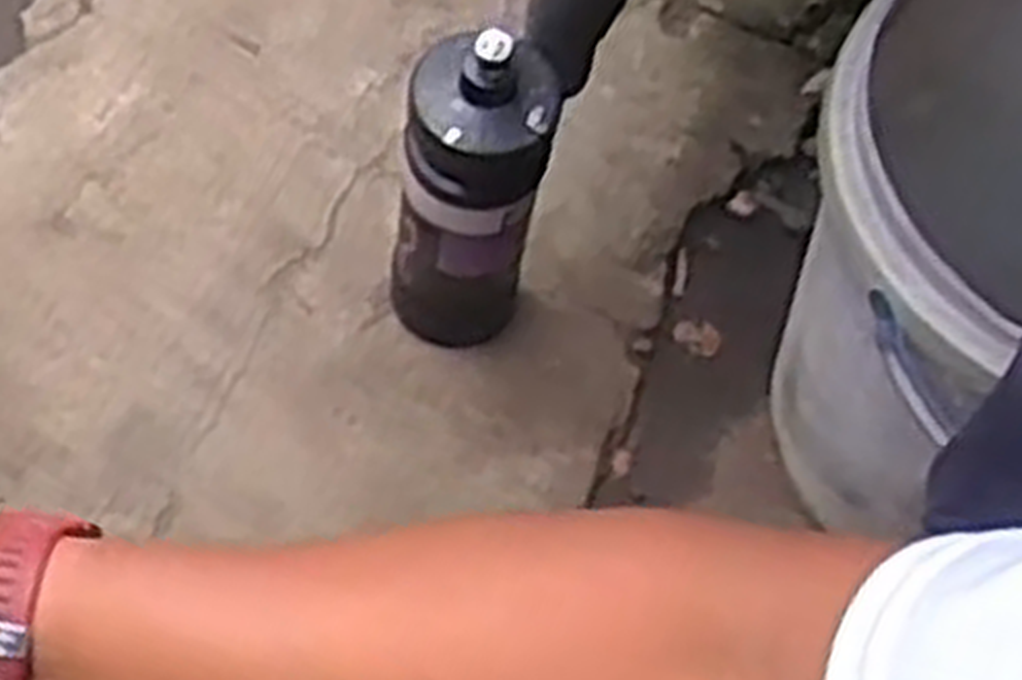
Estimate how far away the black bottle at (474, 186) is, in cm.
94.6
